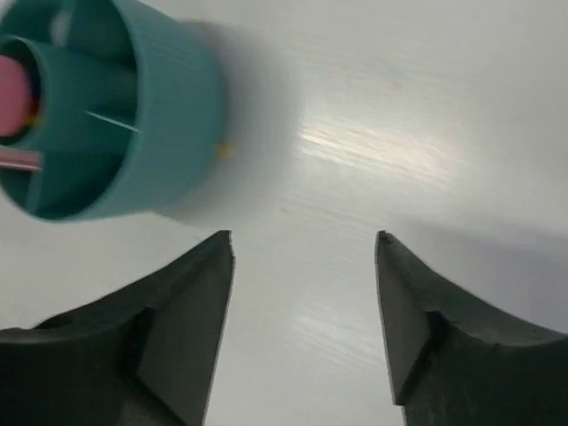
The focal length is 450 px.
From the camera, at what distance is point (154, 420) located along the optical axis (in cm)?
8.7

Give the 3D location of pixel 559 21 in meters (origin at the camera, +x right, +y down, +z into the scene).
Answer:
(0.149, -0.104, 0.225)

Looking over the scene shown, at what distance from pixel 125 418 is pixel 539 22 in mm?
265

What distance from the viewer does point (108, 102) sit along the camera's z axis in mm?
270

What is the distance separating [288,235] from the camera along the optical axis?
1.024ft

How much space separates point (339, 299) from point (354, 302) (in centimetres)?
1.0

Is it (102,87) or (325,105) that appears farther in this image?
(325,105)

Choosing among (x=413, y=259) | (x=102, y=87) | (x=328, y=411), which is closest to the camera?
(x=413, y=259)

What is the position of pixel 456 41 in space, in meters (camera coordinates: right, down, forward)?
(0.101, -0.100, 0.250)

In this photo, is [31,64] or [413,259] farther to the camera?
[31,64]

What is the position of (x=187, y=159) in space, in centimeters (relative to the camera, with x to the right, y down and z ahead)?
(-6.0, -3.3, 28.4)

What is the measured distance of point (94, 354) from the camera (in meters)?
0.065

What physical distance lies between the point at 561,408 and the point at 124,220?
37.6cm

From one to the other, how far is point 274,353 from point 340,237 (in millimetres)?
98

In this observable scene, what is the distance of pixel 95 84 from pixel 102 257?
0.179 m

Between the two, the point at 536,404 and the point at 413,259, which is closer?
the point at 536,404

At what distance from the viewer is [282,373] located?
0.323 metres

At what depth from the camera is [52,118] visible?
0.244 metres

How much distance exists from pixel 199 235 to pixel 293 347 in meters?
0.108

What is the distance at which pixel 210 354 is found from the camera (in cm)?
12.7

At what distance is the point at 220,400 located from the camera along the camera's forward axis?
1.149ft

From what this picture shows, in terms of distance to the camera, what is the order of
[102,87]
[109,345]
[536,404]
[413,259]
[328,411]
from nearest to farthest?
[536,404] < [109,345] < [413,259] < [102,87] < [328,411]

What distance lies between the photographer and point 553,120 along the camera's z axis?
230 mm
